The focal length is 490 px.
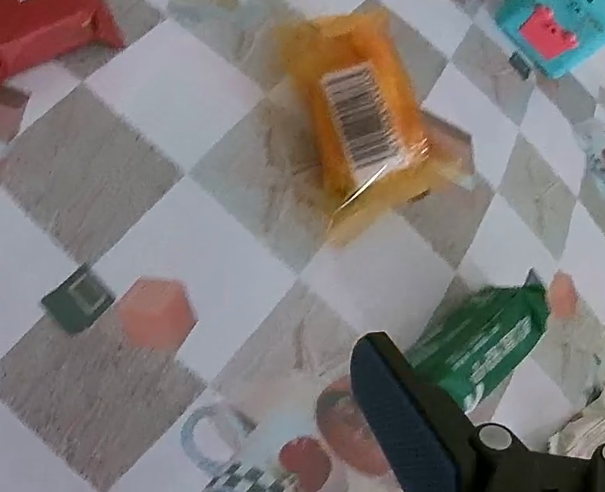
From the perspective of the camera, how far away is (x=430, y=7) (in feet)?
1.000

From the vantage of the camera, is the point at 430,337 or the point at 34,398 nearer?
the point at 34,398

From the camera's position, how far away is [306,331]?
0.679 ft

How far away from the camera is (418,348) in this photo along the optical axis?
0.220 m

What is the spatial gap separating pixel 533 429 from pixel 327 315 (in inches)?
5.95

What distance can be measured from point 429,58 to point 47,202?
0.238 meters

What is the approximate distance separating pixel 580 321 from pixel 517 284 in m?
0.069

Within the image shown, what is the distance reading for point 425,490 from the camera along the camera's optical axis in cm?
8.2

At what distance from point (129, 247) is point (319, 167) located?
0.097m

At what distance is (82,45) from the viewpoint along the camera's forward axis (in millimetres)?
194

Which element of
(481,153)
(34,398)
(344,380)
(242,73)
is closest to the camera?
(34,398)

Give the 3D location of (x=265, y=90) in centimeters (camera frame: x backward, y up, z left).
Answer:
(-23.2, 7.7, 1.7)

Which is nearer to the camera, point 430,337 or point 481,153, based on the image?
point 430,337

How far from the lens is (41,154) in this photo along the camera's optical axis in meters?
0.181

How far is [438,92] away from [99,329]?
230 mm

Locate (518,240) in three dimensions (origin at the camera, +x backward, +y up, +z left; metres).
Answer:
(-0.271, 0.001, -0.131)

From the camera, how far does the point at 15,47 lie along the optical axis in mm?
168

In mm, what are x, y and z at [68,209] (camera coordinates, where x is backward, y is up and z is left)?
(-180, 14, 95)

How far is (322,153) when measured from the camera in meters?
0.211

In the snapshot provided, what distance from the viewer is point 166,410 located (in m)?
0.176

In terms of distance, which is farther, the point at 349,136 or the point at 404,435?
the point at 349,136

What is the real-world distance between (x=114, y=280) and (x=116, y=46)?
4.48 inches

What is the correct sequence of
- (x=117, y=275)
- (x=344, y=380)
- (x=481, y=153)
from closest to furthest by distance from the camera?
(x=117, y=275), (x=344, y=380), (x=481, y=153)
